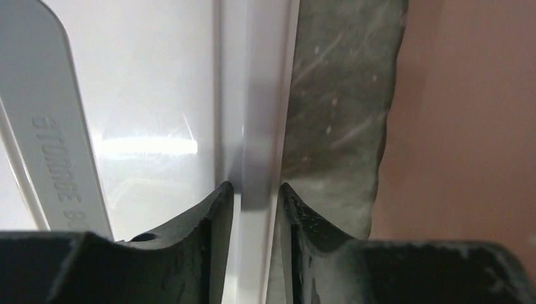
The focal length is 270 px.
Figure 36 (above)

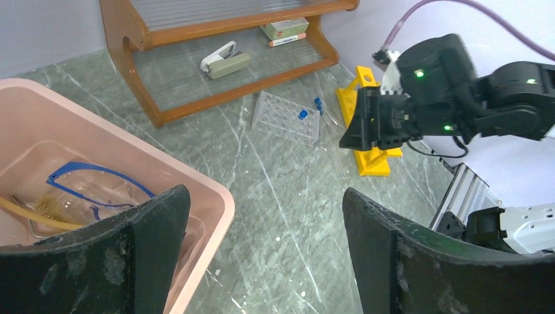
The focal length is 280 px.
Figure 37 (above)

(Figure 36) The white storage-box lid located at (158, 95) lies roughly 68 mm from the fingertips.
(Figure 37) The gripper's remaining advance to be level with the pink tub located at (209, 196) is 96 mm.
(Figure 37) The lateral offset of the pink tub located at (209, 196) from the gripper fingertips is 75 mm left.
